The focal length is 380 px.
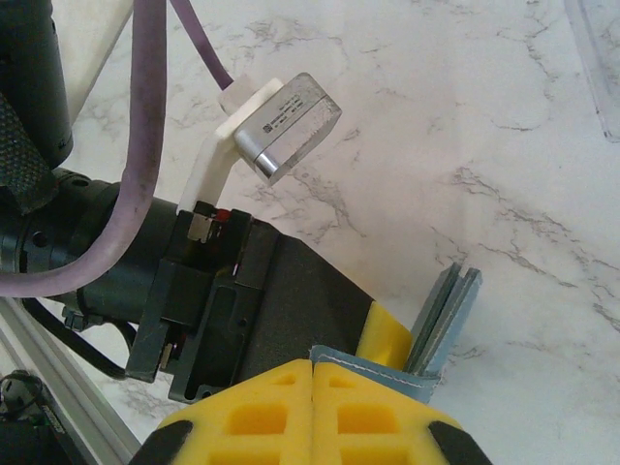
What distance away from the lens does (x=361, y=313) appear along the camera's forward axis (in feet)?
0.41

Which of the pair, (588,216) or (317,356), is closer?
(317,356)

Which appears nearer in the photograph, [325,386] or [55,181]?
[325,386]

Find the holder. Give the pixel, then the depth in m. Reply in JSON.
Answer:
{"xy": [596, 58], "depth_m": 0.202}

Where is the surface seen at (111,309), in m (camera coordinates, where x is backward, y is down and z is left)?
(-0.150, 0.029, 0.078)

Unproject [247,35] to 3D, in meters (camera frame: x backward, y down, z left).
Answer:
(-0.381, -0.201, 0.063)

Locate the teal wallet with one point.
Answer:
(441, 321)

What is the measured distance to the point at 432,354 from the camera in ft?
0.43

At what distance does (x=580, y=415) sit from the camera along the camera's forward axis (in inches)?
6.35

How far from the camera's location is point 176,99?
16.27 inches

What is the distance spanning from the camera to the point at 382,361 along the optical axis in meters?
0.13

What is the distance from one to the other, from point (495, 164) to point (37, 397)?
1.461ft

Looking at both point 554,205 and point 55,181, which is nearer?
point 55,181

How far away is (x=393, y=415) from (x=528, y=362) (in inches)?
5.59

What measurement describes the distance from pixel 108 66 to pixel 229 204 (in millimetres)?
383

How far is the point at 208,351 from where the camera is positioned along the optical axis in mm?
123

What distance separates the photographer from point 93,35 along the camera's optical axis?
557mm

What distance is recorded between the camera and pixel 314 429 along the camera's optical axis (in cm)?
6.1

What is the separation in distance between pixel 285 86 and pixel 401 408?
0.12m
